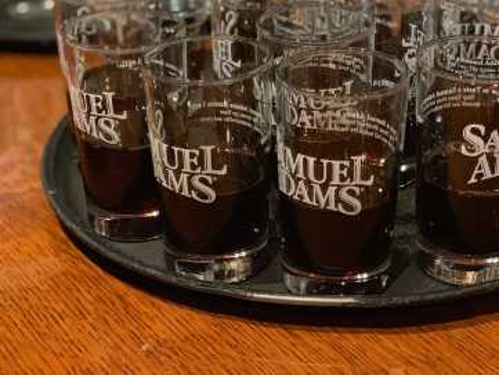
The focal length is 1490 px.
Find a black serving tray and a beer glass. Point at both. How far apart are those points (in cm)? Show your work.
Black serving tray: pixel (407, 269), depth ~ 77.8 cm
Beer glass: pixel (474, 155), depth ~ 74.5 cm
Difference across the image ~ 6.8 cm
Depth difference = 77.8 - 74.5 = 3.3 cm
Total distance = sqrt(difference across the image**2 + depth difference**2) = sqrt(6.8**2 + 3.3**2) = 7.6 cm
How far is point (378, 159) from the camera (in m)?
0.74
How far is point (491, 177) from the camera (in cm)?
74.8
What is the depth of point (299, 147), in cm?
73.7
